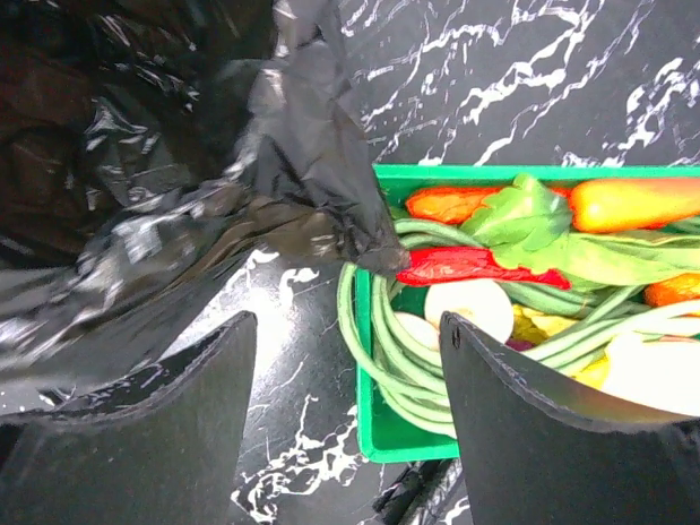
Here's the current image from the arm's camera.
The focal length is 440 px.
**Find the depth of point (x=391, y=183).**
379 millimetres.

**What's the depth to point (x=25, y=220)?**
257 millimetres.

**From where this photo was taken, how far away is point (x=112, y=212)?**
286 millimetres.

